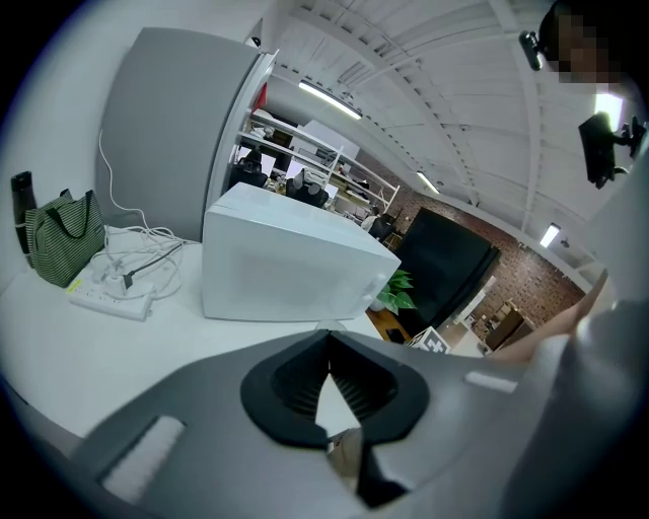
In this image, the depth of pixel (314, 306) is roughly 377 mm.
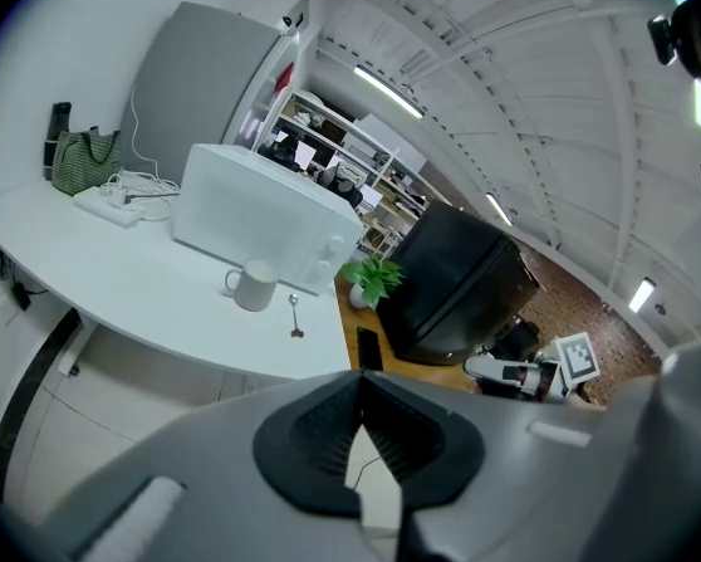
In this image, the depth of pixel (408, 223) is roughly 3515 mm.
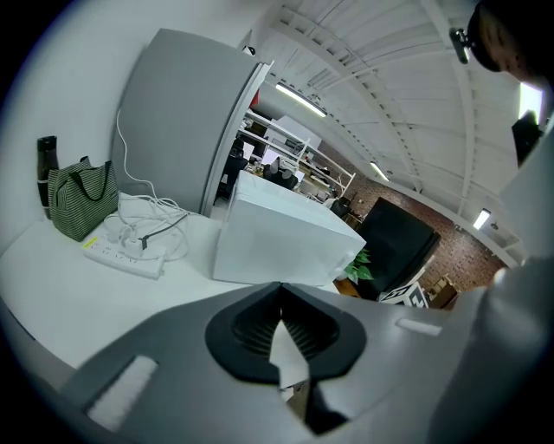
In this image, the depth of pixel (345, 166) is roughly 4811 mm.
